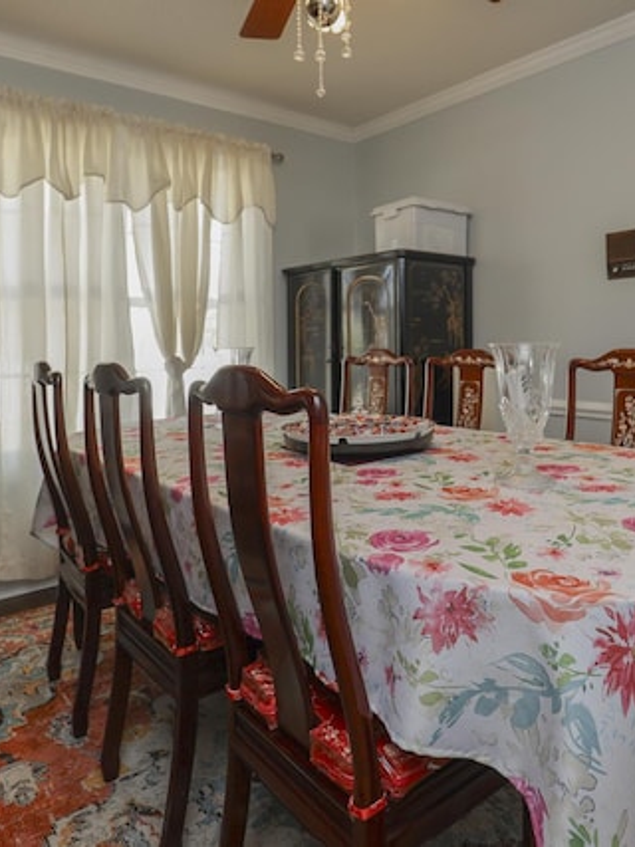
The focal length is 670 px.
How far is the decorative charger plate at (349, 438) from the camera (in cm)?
176.6
